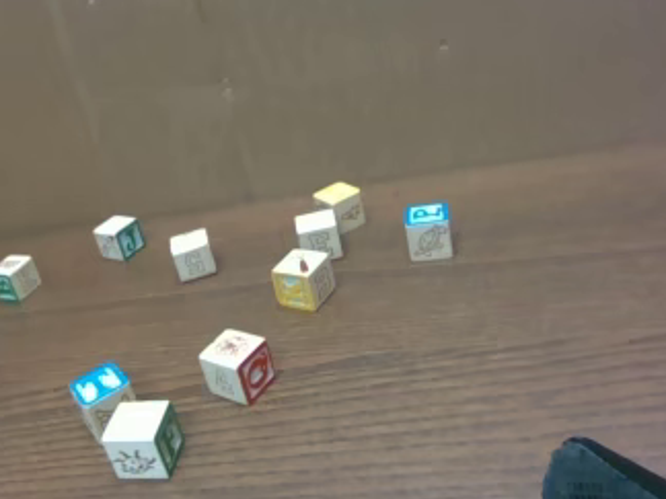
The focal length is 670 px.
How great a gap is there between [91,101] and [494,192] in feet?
1.249

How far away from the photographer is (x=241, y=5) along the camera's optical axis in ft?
1.850

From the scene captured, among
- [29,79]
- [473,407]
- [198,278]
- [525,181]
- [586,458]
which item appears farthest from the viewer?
[29,79]

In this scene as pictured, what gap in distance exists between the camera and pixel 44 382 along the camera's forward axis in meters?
0.442

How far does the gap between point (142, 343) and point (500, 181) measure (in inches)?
12.76

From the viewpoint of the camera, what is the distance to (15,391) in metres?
0.441

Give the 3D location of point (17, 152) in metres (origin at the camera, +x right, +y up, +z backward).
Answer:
(-0.333, 0.102, -0.661)

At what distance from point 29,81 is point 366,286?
398mm

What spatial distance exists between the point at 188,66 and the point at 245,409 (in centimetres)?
34.3

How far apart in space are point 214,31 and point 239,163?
0.127m

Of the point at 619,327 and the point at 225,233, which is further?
the point at 225,233

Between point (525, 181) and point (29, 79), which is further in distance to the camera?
point (29, 79)

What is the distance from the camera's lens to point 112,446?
1.116 feet

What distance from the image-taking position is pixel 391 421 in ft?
1.185

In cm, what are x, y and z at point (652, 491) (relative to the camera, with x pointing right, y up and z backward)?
(3.5, -2.7, -8.1)

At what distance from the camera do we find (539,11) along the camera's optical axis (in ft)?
1.819

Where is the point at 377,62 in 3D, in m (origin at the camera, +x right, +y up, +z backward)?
(0.036, 0.162, -0.582)

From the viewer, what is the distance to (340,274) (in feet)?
1.644

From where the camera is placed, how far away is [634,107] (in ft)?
1.930

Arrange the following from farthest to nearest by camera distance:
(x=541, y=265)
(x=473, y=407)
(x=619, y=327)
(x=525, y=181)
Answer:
1. (x=525, y=181)
2. (x=541, y=265)
3. (x=619, y=327)
4. (x=473, y=407)

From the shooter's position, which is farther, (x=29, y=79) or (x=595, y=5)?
(x=29, y=79)

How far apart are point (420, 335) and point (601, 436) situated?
118 mm

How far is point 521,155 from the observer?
24.20 inches
